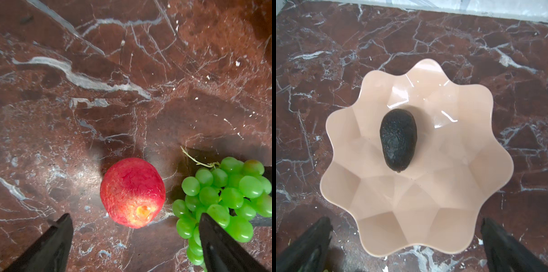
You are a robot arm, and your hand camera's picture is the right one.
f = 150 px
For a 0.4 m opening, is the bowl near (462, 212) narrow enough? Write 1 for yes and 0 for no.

1

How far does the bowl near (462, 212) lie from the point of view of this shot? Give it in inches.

It's roughly 7.3 in from the lens.

